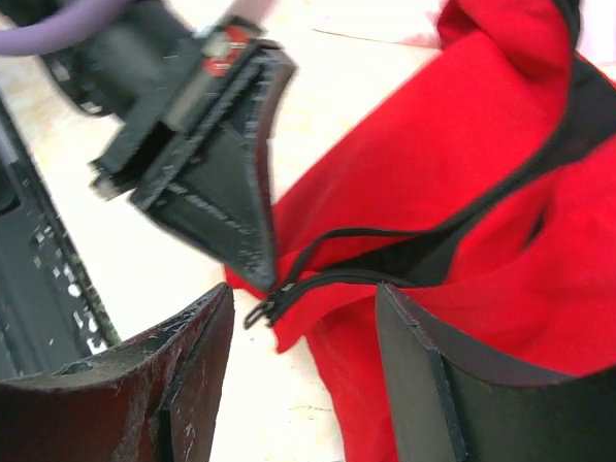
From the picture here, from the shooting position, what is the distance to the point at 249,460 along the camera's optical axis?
0.29 meters

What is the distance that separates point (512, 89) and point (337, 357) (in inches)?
8.90

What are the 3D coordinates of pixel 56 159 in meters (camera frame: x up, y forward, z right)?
(0.067, 0.380, -0.236)

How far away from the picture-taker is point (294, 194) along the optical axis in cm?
28.3

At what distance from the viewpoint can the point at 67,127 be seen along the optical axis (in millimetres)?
395

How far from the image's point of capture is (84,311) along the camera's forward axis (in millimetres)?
326

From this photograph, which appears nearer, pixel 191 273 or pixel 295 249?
pixel 295 249

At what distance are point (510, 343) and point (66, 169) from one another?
15.29 inches

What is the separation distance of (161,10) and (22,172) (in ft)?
0.91

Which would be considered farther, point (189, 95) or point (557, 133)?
point (557, 133)

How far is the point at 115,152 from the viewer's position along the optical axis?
175 mm

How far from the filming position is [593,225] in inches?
8.41

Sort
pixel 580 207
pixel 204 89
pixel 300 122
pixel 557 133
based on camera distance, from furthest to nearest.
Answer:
pixel 300 122 > pixel 557 133 > pixel 580 207 > pixel 204 89

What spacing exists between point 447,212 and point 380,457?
0.504ft

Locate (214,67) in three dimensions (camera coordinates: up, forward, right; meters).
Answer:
(0.064, 0.158, -0.037)

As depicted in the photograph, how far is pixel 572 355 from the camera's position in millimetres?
205

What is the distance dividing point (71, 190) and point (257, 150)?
10.34 inches

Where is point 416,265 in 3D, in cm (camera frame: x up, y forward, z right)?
(-2.1, 24.7, 6.7)

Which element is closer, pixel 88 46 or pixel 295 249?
pixel 88 46

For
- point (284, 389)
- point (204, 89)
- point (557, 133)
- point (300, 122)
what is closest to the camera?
point (204, 89)

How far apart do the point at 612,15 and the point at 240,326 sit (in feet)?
1.81

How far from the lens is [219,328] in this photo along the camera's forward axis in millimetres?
118

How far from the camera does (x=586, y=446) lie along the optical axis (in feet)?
0.13
